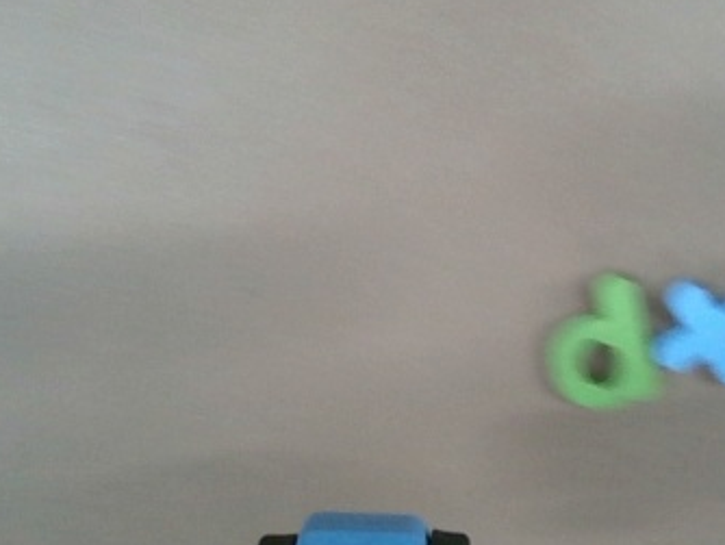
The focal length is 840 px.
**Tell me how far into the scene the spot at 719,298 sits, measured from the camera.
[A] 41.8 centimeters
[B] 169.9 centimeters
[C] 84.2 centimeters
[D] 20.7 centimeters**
[D] 20.7 centimeters

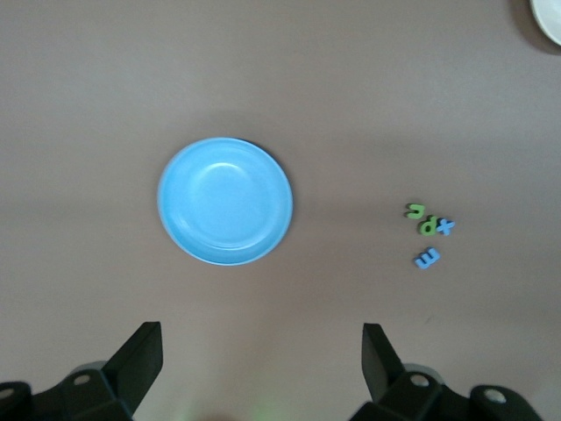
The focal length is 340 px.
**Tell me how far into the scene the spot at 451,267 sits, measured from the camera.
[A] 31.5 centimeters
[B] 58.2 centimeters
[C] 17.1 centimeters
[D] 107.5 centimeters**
[B] 58.2 centimeters

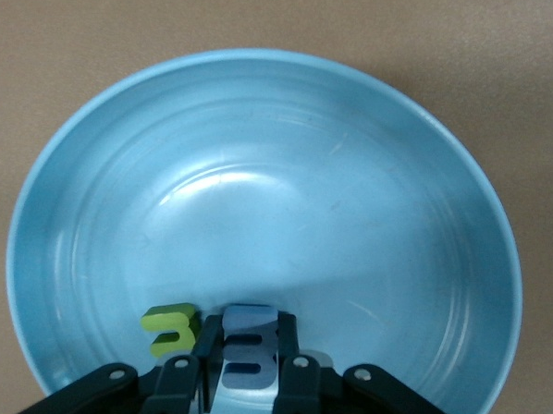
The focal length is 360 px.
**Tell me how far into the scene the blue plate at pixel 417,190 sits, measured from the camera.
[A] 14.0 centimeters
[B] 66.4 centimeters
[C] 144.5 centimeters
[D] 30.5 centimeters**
[A] 14.0 centimeters

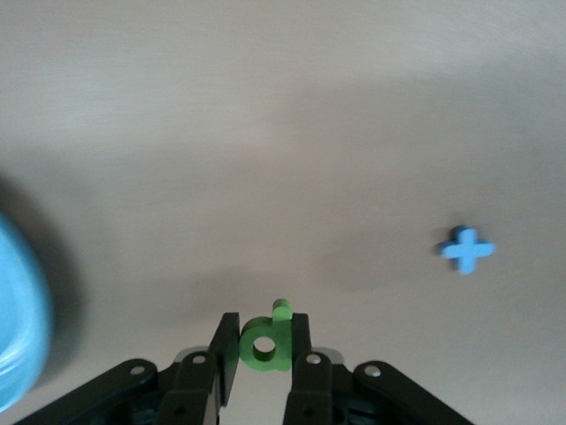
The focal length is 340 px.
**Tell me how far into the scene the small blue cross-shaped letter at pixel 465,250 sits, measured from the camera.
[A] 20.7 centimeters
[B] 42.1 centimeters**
[A] 20.7 centimeters

